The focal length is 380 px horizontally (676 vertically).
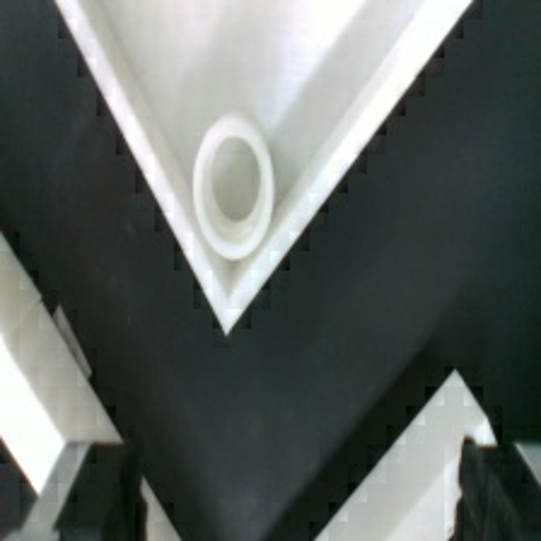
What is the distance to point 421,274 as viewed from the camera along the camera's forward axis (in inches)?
7.63

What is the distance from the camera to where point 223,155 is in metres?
0.179

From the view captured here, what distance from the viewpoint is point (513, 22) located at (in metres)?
0.178

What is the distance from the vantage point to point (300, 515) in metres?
0.212

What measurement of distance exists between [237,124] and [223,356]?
0.235 feet

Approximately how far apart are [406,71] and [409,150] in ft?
0.120

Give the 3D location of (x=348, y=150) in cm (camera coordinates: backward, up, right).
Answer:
(-15.4, 2.6, 3.0)

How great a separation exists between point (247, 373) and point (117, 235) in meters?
0.074

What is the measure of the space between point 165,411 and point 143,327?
0.028 metres

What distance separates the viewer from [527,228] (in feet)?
0.639

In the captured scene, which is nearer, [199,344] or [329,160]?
[329,160]

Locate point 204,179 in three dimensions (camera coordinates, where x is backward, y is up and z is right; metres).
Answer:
(-0.163, 0.021, -0.030)

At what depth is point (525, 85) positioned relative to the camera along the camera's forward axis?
183mm

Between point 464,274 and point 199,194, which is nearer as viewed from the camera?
point 199,194

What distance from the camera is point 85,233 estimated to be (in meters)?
0.182

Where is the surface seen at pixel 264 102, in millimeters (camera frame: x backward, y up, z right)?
(-176, 43, -5)

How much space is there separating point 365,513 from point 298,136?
0.366 ft

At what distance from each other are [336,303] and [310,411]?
0.036m

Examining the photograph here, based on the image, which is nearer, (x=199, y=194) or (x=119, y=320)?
(x=199, y=194)

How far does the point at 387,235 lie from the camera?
0.190m

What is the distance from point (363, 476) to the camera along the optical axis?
21.1cm
